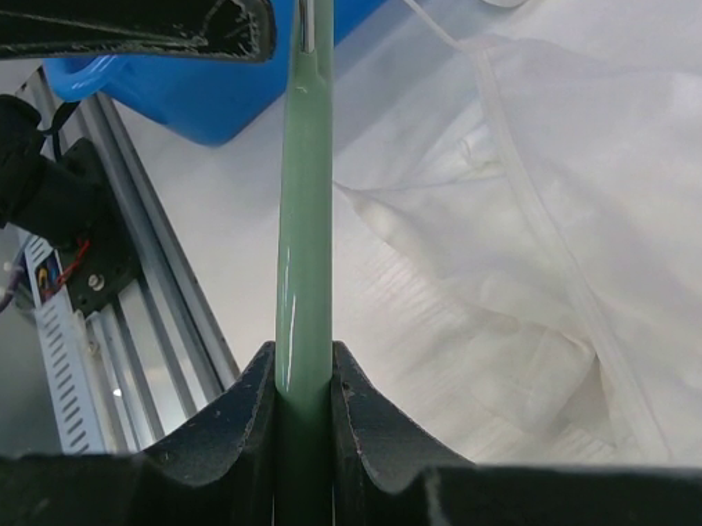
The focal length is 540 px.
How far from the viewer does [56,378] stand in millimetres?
417

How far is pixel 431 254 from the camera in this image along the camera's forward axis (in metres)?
0.307

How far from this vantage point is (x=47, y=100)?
61.8 centimetres

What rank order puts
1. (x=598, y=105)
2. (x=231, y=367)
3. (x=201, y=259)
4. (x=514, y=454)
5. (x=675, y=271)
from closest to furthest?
(x=675, y=271) → (x=514, y=454) → (x=598, y=105) → (x=231, y=367) → (x=201, y=259)

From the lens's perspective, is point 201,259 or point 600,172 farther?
point 201,259

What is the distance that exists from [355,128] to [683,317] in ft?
0.760

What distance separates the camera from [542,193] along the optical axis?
0.897 feet

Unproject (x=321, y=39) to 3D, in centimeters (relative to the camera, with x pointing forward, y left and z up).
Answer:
(14.1, 0.8, 5.8)

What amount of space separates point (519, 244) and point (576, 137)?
5.8 cm

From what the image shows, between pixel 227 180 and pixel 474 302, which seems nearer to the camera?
pixel 474 302

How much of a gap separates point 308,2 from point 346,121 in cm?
24.0

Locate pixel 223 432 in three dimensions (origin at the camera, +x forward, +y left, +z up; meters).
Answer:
(0.085, 0.021, -0.027)

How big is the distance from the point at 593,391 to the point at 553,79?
169 mm

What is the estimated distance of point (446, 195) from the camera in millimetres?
310

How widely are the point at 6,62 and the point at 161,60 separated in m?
0.438

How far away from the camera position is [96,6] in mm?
108

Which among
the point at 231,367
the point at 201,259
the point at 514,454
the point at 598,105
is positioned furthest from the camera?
the point at 201,259

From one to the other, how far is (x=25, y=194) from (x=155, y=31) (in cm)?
36.0

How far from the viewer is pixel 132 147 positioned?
0.501m

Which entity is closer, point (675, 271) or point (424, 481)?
point (424, 481)

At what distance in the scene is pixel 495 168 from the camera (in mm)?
291

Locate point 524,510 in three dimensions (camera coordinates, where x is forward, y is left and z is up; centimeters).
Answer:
(3.2, -1.0, -1.5)

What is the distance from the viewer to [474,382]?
25.4 centimetres
